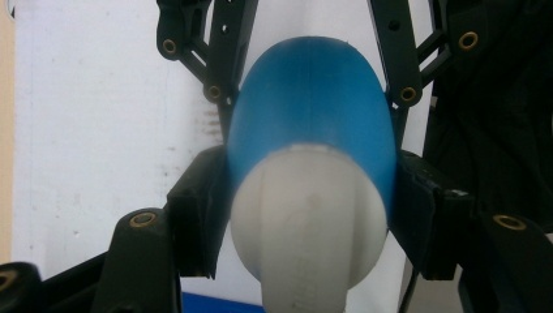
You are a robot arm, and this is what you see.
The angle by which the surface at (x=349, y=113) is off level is 39 deg.
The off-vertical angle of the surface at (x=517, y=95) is 73 deg.
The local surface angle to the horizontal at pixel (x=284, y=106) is 34 deg.
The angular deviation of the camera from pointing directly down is 8 deg.
